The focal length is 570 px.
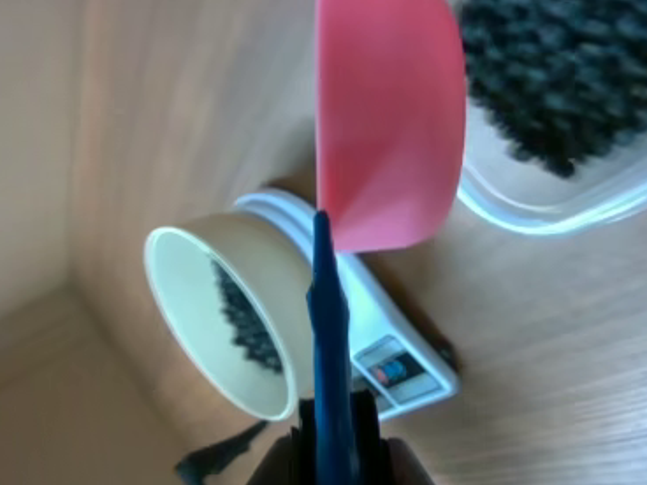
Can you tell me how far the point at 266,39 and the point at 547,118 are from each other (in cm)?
22.6

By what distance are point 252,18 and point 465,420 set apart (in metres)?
0.336

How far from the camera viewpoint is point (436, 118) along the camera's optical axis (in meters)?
0.135

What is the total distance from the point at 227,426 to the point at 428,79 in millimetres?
815

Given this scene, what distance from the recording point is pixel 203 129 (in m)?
0.507

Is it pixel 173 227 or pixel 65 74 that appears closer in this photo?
pixel 173 227

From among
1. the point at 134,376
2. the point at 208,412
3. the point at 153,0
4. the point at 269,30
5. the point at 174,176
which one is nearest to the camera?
the point at 269,30

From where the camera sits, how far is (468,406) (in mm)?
427

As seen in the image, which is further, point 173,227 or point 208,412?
point 208,412

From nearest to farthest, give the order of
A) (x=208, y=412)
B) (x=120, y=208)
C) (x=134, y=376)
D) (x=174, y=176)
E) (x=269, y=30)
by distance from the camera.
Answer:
(x=269, y=30) < (x=174, y=176) < (x=120, y=208) < (x=208, y=412) < (x=134, y=376)

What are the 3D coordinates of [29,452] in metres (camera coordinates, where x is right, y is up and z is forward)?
(-0.521, -0.373, 1.015)

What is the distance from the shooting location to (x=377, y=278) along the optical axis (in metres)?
0.431

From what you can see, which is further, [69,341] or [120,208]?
[69,341]

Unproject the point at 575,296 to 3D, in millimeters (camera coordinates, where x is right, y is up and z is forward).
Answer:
(141, -30, 313)

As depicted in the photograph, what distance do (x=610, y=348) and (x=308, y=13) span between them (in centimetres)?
26.7

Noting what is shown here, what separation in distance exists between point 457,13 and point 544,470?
0.323 metres

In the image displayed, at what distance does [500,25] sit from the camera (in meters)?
0.229

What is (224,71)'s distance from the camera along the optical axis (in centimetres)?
44.3

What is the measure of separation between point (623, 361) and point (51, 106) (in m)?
0.621

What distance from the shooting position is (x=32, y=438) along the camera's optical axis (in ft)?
3.366

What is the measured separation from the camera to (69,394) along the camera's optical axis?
1080 millimetres

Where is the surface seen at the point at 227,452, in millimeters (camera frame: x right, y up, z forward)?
(-81, -179, 483)

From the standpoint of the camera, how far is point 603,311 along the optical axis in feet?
0.998
